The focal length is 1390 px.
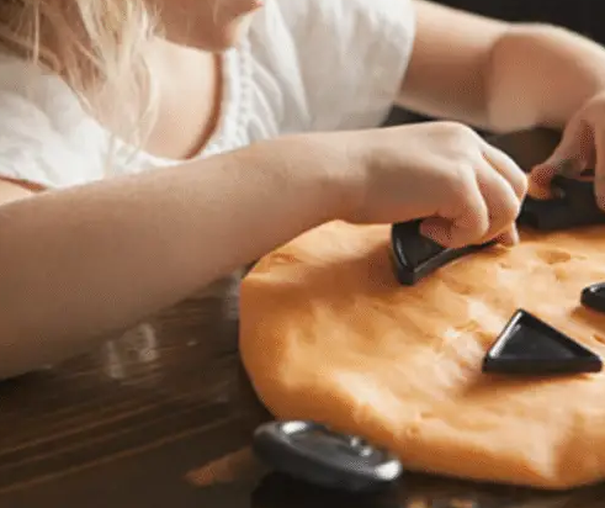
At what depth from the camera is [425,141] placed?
76 centimetres

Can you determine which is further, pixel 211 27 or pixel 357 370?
pixel 211 27

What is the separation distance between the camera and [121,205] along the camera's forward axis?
2.28 ft

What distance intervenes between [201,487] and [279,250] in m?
0.19

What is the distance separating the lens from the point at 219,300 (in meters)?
0.74

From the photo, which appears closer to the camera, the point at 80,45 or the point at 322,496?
the point at 322,496

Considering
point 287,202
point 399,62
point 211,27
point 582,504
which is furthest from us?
point 399,62

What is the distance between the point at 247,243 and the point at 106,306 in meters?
0.08

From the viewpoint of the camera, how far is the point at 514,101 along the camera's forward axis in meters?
1.04

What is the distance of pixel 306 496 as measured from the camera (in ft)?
1.89

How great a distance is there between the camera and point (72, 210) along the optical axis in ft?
2.28

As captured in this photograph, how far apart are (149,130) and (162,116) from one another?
1.5 inches

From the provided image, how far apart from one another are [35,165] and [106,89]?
13cm

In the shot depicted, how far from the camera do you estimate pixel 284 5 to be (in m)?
1.11

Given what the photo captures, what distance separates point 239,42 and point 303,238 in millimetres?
359

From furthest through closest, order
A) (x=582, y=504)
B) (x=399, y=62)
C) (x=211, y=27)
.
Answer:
1. (x=399, y=62)
2. (x=211, y=27)
3. (x=582, y=504)

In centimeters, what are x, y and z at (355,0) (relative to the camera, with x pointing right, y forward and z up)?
(4, 111, 21)

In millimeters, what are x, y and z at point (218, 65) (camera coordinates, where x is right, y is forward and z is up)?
(-66, 1084, 147)

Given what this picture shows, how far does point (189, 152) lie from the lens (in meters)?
1.02

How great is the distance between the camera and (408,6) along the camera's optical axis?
3.71 feet

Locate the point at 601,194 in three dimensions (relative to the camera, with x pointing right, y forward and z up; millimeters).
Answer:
(175, 806, 35)

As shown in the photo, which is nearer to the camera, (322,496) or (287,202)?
(322,496)

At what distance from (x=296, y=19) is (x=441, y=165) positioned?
41 centimetres
